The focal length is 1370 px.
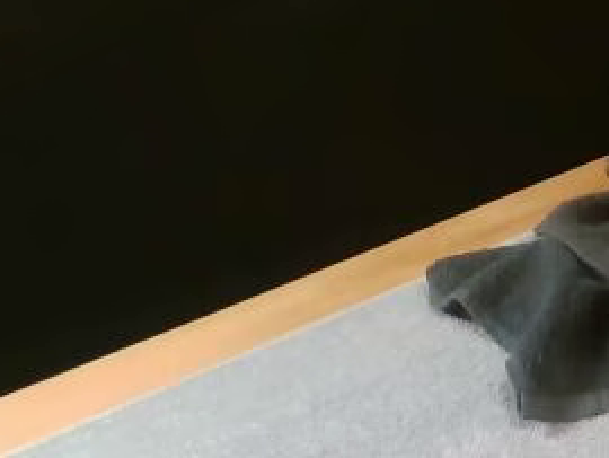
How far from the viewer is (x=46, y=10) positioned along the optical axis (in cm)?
121.6

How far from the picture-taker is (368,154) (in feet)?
4.626

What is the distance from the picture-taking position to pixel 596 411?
0.627 meters

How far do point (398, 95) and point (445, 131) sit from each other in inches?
2.94

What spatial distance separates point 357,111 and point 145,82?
0.745 ft

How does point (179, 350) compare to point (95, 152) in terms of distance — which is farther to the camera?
point (95, 152)

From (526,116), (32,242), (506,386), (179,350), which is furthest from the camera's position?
(526,116)

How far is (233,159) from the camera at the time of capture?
133.2 centimetres

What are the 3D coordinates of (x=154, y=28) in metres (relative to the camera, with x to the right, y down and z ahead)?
(-0.132, -0.179, 1.267)

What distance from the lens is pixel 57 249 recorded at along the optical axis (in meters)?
1.268

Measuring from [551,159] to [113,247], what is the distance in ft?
1.719

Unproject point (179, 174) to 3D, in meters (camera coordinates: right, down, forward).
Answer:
(-0.115, -0.050, 1.308)

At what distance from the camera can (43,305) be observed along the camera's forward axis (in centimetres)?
127.4

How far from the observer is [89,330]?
1300mm

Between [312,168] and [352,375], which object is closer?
[352,375]

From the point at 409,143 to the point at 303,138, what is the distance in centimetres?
12.9

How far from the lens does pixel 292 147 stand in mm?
1361

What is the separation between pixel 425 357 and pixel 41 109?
63.2cm

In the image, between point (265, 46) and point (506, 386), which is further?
point (265, 46)

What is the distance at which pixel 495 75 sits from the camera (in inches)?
57.88

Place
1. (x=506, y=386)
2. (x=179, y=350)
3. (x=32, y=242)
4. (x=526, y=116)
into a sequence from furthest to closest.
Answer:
1. (x=526, y=116)
2. (x=32, y=242)
3. (x=179, y=350)
4. (x=506, y=386)

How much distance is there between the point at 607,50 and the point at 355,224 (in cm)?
37.6

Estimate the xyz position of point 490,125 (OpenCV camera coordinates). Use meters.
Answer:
(0.200, -0.113, 1.482)
